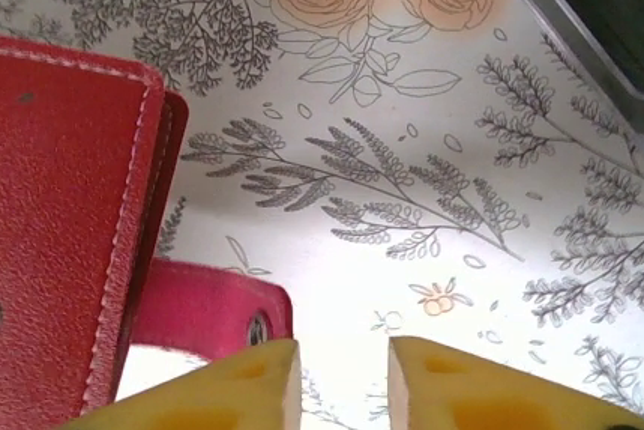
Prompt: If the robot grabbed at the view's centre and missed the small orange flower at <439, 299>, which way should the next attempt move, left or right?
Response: right

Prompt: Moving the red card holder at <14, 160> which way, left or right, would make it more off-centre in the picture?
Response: left

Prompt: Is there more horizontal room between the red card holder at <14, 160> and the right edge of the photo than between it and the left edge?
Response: yes

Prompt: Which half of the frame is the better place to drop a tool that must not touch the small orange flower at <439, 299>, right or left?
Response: left

